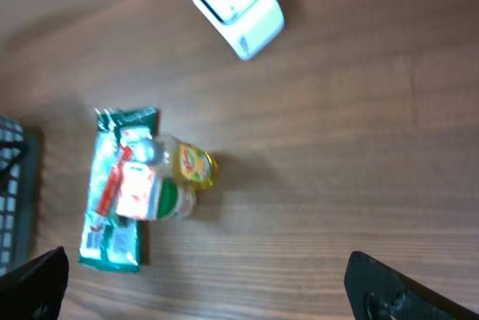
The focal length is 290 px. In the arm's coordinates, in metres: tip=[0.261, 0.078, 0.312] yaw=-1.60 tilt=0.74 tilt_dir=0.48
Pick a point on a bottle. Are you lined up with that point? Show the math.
Bottle: pixel (184, 163)
Going straight down, the gripper lands at: (306, 231)
Offset right in the picture: about -0.135 m
Offset up in the picture: about 0.084 m
Picture right, in the arm's axes = (cos(yaw), sin(yaw)) = (cos(-1.60), sin(-1.60)) = (-0.029, -1.000)
Picture up, in the arm's axes = (-sin(yaw), cos(yaw)) = (1.000, -0.029)
Move = offset right * picture right + offset up * picture up = -0.135 * (-0.029, -1.000) + 0.084 * (1.000, -0.029) = (0.088, 0.133) m
Goal = tip + move = (0.261, 0.078) + (0.088, 0.133) = (0.349, 0.211) m
Length of the move = sqrt(0.088^2 + 0.133^2) = 0.159 m
Lined up (within 0.02 m)? 0.159 >= 0.02, so no
